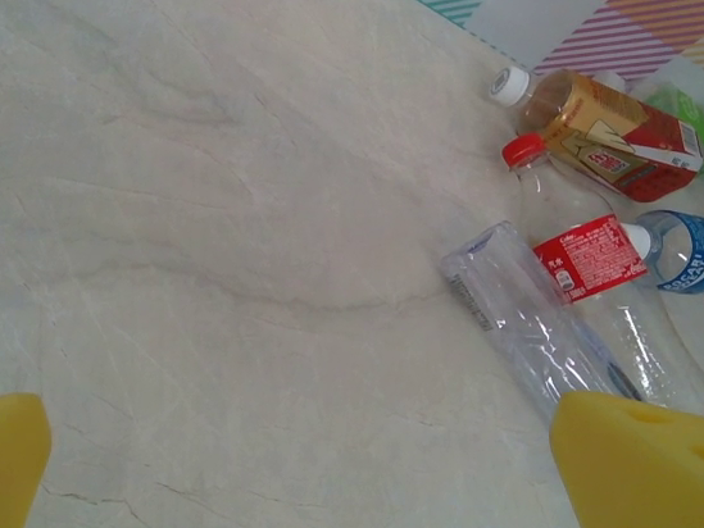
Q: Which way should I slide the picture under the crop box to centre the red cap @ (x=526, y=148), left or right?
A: Left.
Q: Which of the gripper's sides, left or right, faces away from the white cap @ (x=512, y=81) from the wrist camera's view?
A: Left.
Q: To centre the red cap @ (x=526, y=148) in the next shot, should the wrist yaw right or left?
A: Right.
